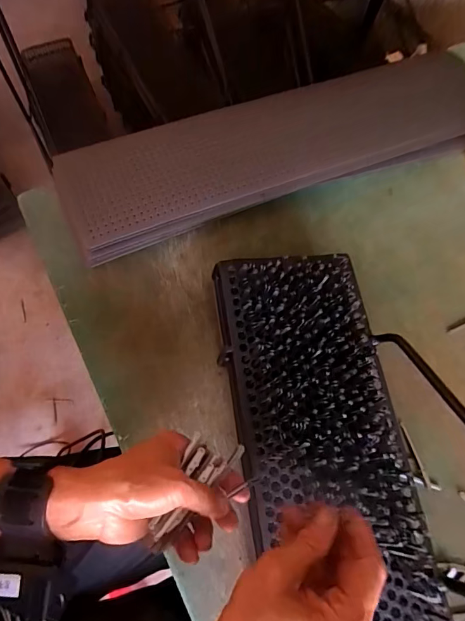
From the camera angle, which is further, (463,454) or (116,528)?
(463,454)

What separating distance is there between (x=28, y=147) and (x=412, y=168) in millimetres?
1273

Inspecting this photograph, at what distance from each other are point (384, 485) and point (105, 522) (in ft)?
0.73

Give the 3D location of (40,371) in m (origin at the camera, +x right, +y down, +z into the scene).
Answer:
(-0.481, 0.151, 0.966)

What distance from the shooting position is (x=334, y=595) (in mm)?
230

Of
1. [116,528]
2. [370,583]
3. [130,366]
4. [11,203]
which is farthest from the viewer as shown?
[11,203]

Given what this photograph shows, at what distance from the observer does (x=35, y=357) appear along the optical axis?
0.98m

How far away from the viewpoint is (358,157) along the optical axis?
1.790ft

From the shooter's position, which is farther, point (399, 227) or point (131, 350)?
point (399, 227)

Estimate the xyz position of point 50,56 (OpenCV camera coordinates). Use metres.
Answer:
(-0.555, -0.770, 1.187)

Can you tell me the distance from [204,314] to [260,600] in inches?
11.31

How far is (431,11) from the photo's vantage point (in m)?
1.16

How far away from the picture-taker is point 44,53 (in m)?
1.18

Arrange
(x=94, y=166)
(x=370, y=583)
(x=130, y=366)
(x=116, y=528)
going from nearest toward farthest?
(x=370, y=583) → (x=116, y=528) → (x=130, y=366) → (x=94, y=166)

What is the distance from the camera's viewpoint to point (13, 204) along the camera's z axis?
96.3cm

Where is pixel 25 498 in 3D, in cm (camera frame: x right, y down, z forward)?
(-13.6, 12.3, 25.3)

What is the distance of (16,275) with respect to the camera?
40.76 inches

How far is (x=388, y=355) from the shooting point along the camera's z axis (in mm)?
477

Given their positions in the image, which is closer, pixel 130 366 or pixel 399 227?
pixel 130 366

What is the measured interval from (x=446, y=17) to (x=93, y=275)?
1.20 meters

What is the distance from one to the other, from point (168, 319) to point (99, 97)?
3.747 feet

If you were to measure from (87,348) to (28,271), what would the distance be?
2.459 ft

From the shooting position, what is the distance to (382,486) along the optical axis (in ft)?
1.12
